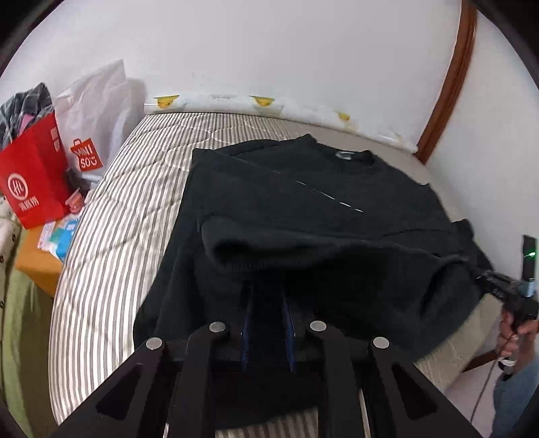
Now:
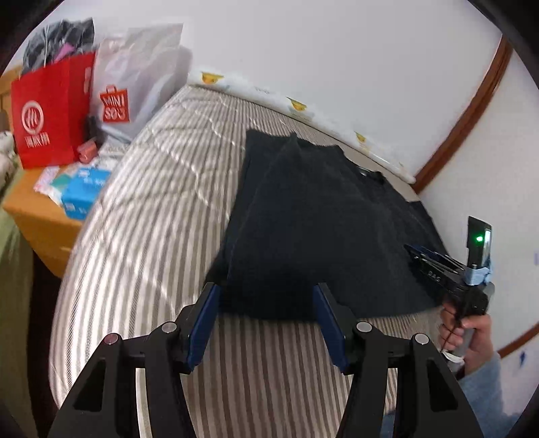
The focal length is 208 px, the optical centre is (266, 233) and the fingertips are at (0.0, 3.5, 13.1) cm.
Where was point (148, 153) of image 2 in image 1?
[99, 207]
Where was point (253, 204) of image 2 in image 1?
[183, 239]
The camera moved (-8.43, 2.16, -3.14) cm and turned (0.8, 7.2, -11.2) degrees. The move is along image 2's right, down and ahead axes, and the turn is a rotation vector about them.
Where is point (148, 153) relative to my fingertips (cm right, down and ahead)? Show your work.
Same point in image 1: (99, 207)
Lens distortion: too large to triangulate
Depth: about 20.3 cm
Right of the camera: about -14.0 cm
Down from the camera: about -9.5 cm
From the fingertips = (right, down, depth) - fingertips = (-14.0, -9.5, 20.3) - (0.0, 3.5, 13.1) = (-14.0, -13.0, 7.2) cm
If I closed now, would that point be between the fingertips? no
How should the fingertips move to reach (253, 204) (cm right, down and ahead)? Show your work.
Same point in image 1: (183, 239)
Lens distortion: small
Without the rotation = (183, 239) rotated by (-0.8, -7.2, 11.2) degrees = (151, 222)
Parallax in x = 151 - 253 = -102 px
Pixels from centre = 151 - 266 = -115 px
Depth = (focal length * move right - pixels from centre * move ahead) / parallax = (208 * (-8.43) - (-115) * (-3.14)) / (-102) = (-1753.44 - 361.1) / (-102) = -2114.54 / (-102) = 20.7 cm
Right of the camera = (x - centre x) * depth / focal length = (253 - 266) * 20.7 / 208 = -1.3 cm
Down from the camera = (y - centre y) * depth / focal length = (204 - 233) * 20.7 / 208 = -2.9 cm
From the fingertips = (right, down, depth) - fingertips = (-1.3, -2.9, 20.7) - (0.0, 3.5, 13.1) = (-1.3, -6.4, 7.6) cm
If I closed now, would that point be between the fingertips? no
